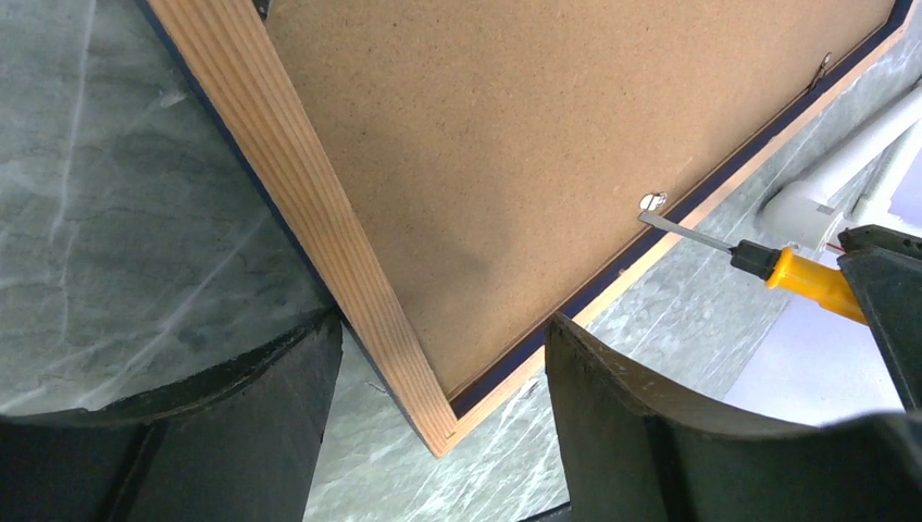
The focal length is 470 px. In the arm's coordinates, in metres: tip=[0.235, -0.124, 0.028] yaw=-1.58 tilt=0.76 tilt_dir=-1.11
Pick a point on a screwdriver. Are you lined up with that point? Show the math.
Screwdriver: pixel (788, 272)
Going straight down, the gripper lands at: (417, 300)
Gap right in the image ≈ 0.141 m
Gap up in the image ≈ -0.012 m (measured in the arm's xy plane; from this camera angle, the point appears above the landing spot)
Image right, in the arm's axes = (cos(yaw), sin(yaw)) = (cos(-1.58), sin(-1.58)) = (-0.009, -1.000)
Image up, in the arm's axes = (-sin(yaw), cos(yaw)) = (1.000, -0.009)
Move = gap right × image right + gap up × image up = 0.141 × (-0.009, -1.000) + (-0.012) × (1.000, -0.009) = (-0.013, -0.141) m
New position = tip + move = (0.235, -0.124) + (-0.013, -0.141) = (0.222, -0.265) m
Length of the move = √((-0.013)² + (-0.141)²) = 0.142 m
Lined up (within 0.02 m)? 0.142 ≥ 0.02, so no
